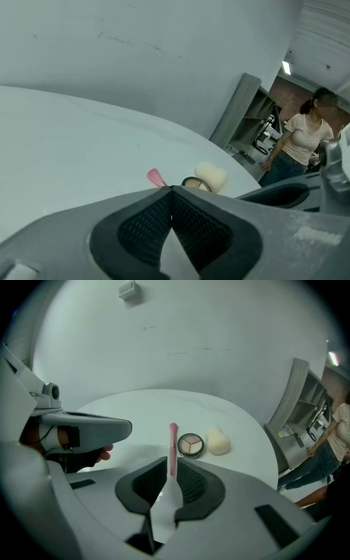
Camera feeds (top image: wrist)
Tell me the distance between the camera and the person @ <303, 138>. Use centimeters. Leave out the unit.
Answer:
94.0
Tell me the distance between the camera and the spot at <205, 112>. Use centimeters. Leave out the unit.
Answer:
80.8
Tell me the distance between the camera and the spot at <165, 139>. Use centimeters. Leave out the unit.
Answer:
32.1
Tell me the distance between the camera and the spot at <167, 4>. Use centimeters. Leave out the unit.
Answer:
31.4
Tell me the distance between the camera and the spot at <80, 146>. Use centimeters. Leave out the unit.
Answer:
19.8
